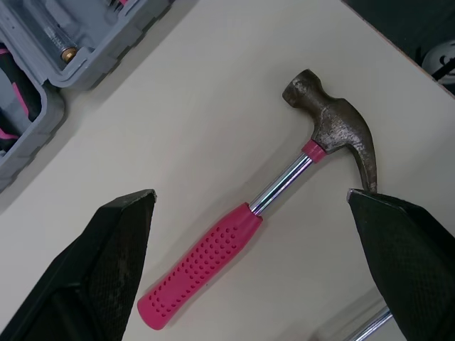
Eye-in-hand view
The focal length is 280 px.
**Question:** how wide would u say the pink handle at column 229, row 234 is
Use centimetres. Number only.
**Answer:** 2.1

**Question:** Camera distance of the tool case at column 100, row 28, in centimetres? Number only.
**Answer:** 18.5

